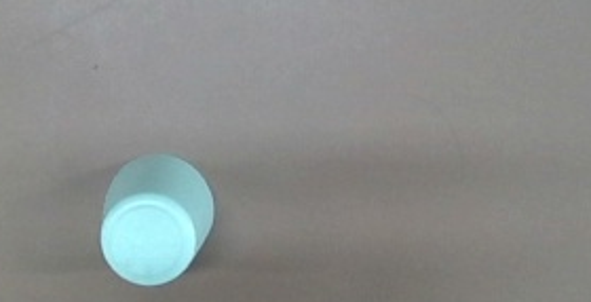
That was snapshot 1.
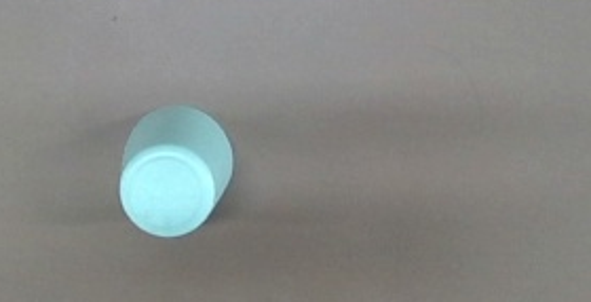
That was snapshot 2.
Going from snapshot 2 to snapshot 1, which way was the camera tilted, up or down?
up
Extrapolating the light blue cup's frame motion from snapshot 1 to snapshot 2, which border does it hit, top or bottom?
top
